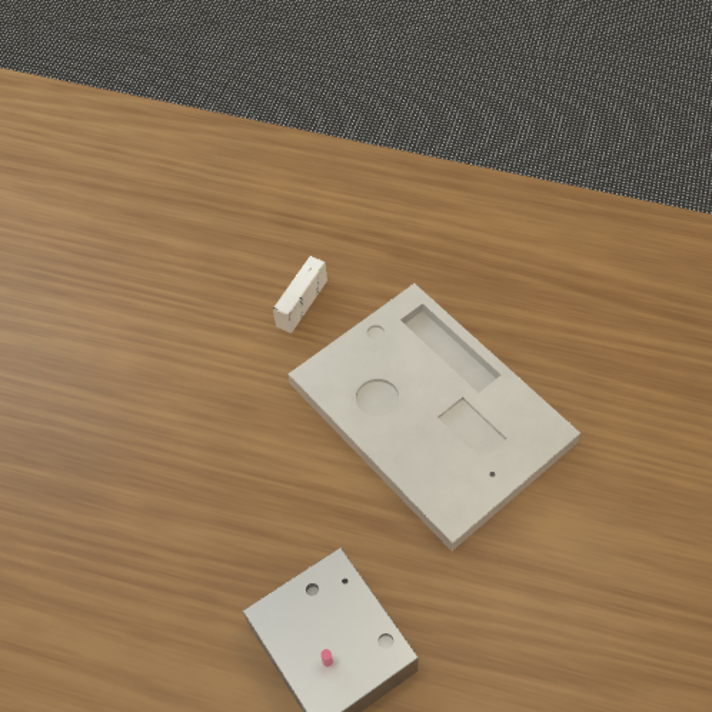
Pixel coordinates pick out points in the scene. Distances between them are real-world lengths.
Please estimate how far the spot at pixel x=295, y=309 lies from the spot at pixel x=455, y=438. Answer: 6.4 inches.
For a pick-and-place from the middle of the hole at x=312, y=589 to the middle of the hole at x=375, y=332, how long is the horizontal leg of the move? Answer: 8.3 inches.
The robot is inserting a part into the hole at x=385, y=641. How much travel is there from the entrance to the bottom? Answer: 0.2 inches.
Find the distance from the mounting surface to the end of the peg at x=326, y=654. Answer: 0.6 inches.
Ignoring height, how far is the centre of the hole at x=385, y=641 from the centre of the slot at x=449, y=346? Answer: 9.2 inches.
